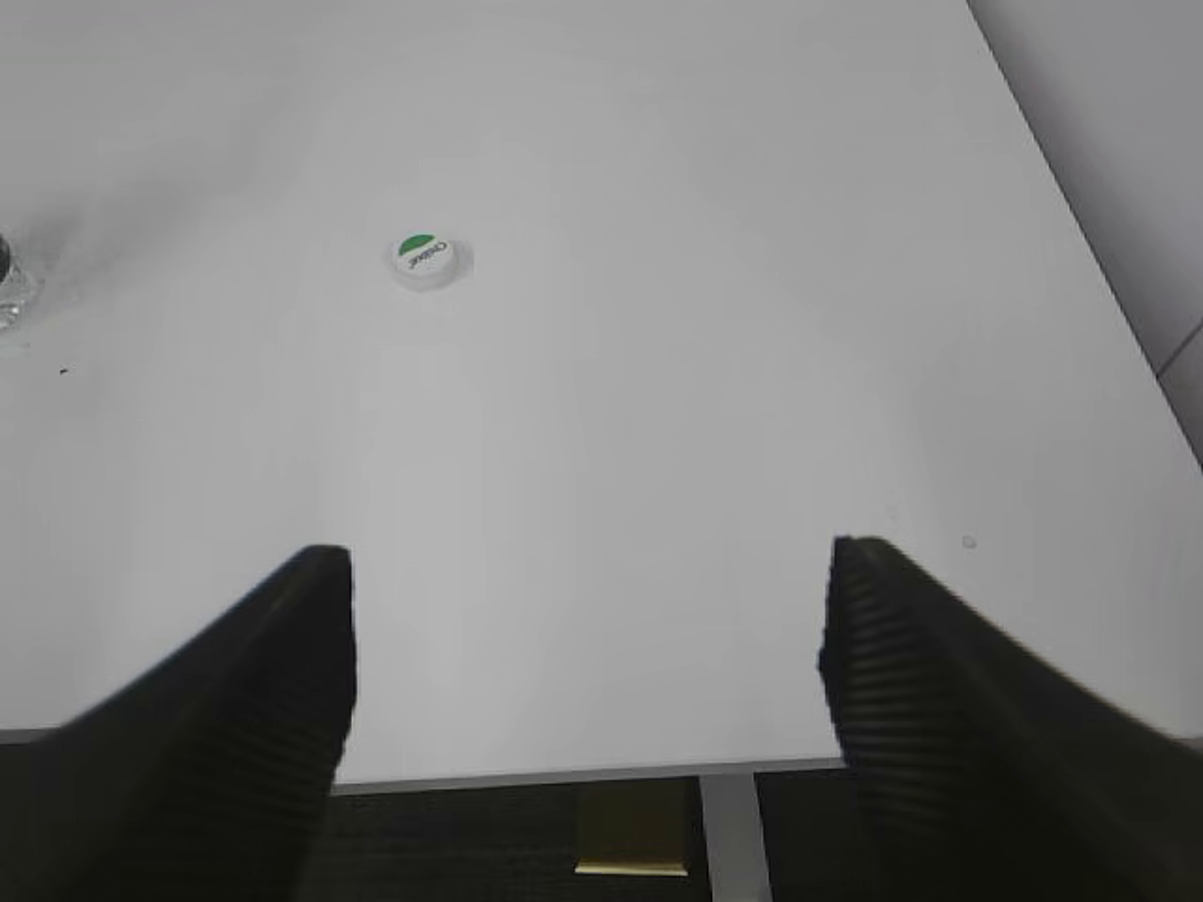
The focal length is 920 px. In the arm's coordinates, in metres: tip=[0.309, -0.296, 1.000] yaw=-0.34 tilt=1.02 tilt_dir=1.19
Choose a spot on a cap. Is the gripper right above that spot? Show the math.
Cap: pixel (427, 258)
Where the gripper would land: (542, 878)
Offset right in the image ≈ -0.061 m
Offset up in the image ≈ 0.273 m
Image right, in the arm's axes = (cos(yaw), sin(yaw)) = (cos(-0.34), sin(-0.34)) = (0.943, -0.333)
Image up, in the arm's axes = (-sin(yaw), cos(yaw)) = (0.333, 0.943)
Move = offset right × image right + offset up × image up = -0.061 × (0.943, -0.333) + 0.273 × (0.333, 0.943) = (0.033, 0.278) m
Goal = tip + move = (0.309, -0.296) + (0.033, 0.278) = (0.342, -0.018) m
Length of the move = √(0.033² + 0.278²) = 0.280 m
Lined up (within 0.02 m)? 0.280 ≥ 0.02, so no
